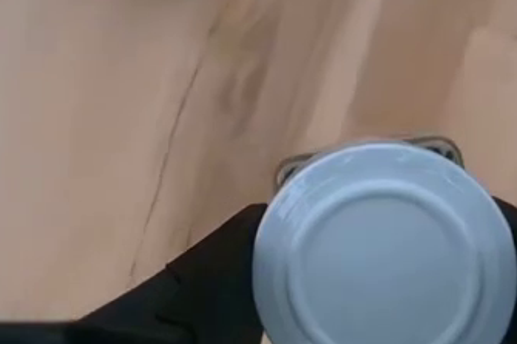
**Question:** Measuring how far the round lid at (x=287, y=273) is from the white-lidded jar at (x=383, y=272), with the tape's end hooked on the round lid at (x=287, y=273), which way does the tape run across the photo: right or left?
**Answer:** Right

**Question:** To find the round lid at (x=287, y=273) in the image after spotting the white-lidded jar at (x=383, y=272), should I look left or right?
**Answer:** Left

